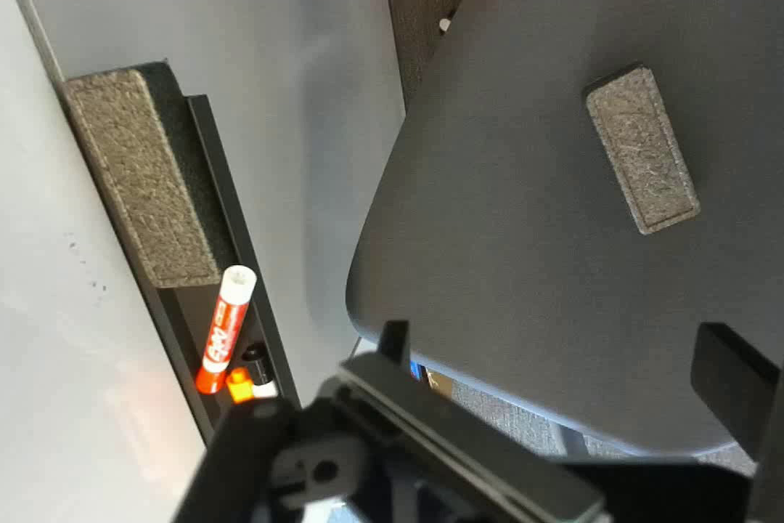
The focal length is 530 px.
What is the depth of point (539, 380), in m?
0.544
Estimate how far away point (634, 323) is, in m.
0.502
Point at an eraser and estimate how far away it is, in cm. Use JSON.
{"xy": [643, 149], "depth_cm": 43.3}
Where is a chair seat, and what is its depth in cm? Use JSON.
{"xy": [509, 217], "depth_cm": 48.3}
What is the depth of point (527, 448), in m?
0.087
